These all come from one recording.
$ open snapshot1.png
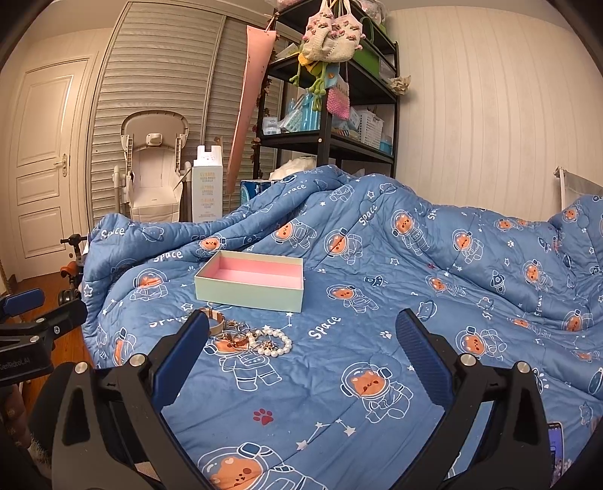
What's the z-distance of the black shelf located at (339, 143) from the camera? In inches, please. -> roughly 38.3 in
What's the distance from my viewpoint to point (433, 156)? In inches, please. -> roughly 49.2 in
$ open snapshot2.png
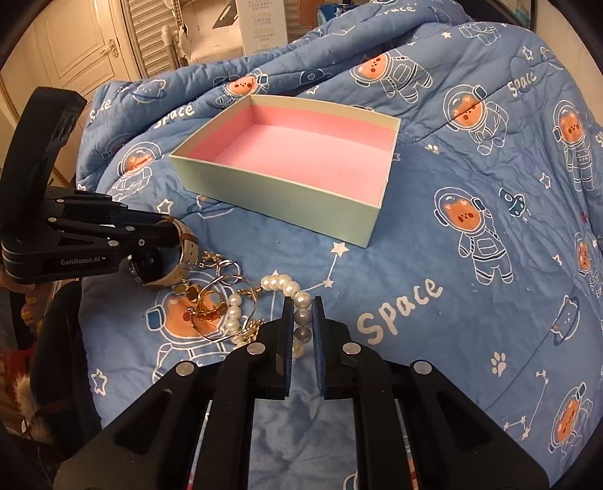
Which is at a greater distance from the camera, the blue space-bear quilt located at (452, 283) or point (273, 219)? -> point (273, 219)
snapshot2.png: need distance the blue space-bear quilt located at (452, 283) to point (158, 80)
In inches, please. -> roughly 18.2 in
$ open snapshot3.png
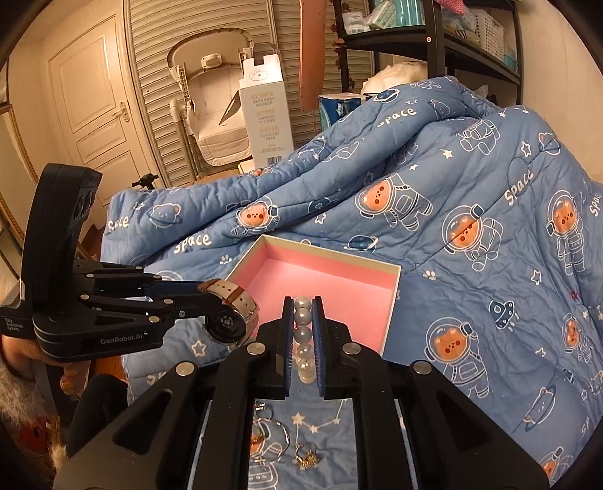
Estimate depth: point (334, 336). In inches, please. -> roughly 3.6 in
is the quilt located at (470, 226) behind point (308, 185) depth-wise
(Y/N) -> N
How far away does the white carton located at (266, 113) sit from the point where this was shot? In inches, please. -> roughly 20.5 in
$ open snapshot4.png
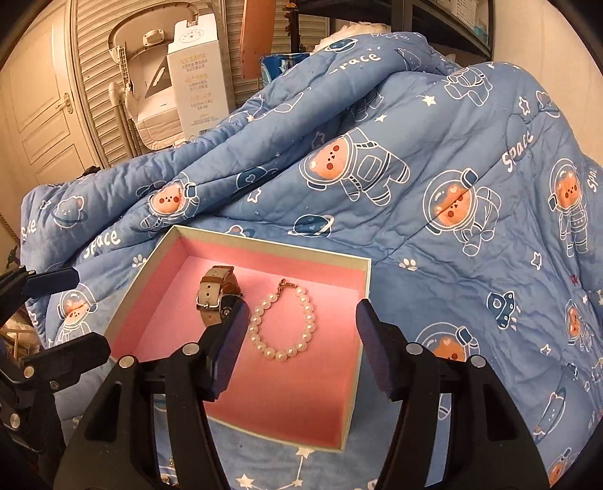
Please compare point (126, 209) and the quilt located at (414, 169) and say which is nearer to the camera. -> the quilt located at (414, 169)
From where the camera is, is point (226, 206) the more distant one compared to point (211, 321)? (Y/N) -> Y
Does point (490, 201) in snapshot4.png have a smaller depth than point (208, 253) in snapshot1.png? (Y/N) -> Y
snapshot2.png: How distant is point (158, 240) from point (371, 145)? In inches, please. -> roughly 9.9 in
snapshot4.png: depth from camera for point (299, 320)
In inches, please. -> roughly 7.9 in
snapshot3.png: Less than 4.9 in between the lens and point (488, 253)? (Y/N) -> N
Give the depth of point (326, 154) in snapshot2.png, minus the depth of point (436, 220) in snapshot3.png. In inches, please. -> -1.8 in
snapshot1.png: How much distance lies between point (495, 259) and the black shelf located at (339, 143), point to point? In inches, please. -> roughly 31.3 in
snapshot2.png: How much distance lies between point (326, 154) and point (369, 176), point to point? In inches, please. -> roughly 2.3 in
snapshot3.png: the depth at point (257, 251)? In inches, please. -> roughly 13.2 in
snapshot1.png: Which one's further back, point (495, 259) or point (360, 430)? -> point (495, 259)
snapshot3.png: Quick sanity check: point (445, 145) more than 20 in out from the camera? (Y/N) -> N
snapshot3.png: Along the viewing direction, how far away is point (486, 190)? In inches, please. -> roughly 9.6 in
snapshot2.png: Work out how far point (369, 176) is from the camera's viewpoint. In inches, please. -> roughly 9.1 in
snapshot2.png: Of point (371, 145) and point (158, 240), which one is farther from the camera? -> point (371, 145)
